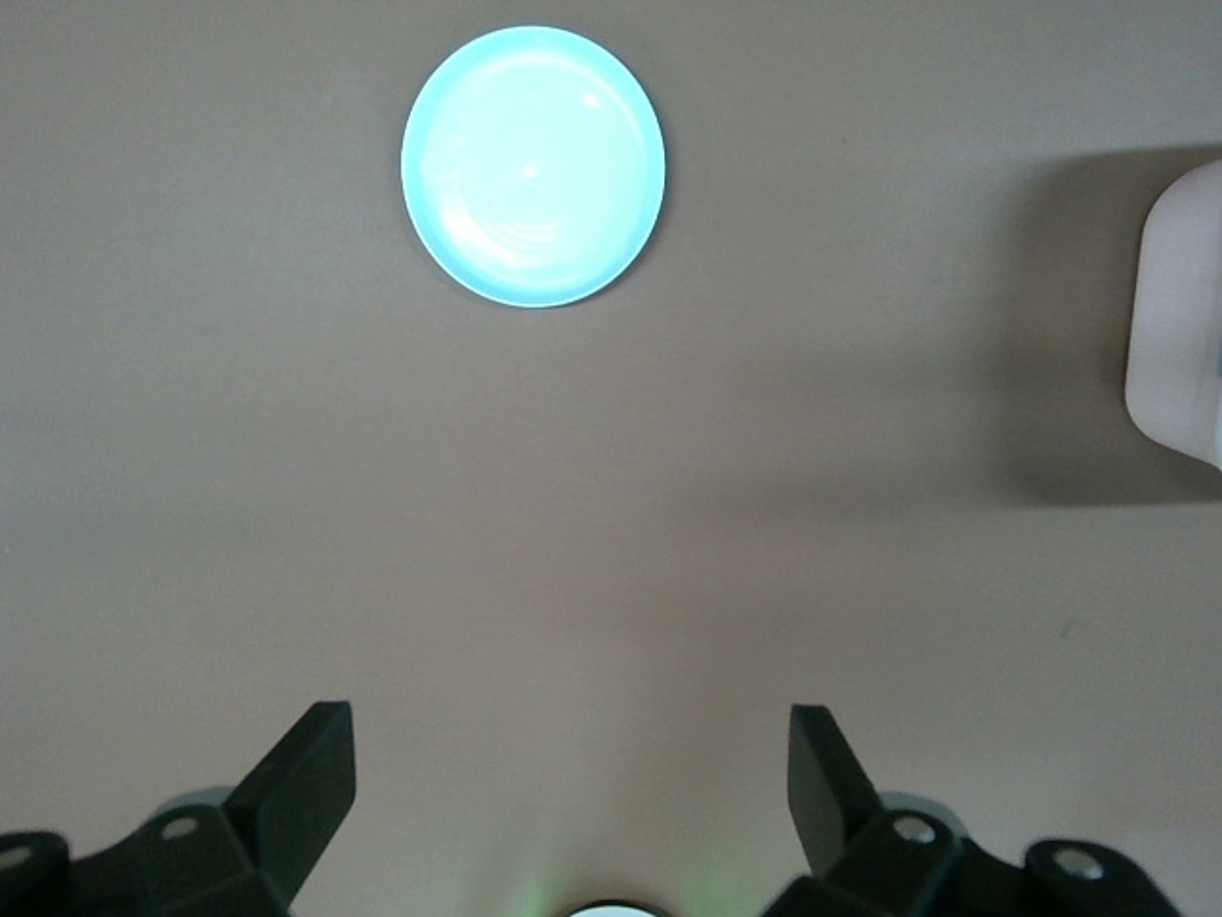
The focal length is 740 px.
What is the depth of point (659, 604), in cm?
60.4
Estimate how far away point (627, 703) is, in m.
0.625
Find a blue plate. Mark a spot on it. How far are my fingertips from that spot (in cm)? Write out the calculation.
Where the fingertips would meet: pixel (570, 746), depth ≈ 16.4 cm
Blue plate: pixel (531, 167), depth ≈ 52.4 cm
Forward = object depth - fingertip depth = 52.4 - 16.4 = 36.0 cm
Right of the fingertips ≈ -5.0 cm
Down from the fingertips ≈ -27.5 cm
Distance = sqrt(forward^2 + right^2 + down^2) = sqrt(36.0^2 + (-5.0)^2 + (-27.5)^2) = 45.6 cm
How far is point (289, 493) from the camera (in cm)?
59.4
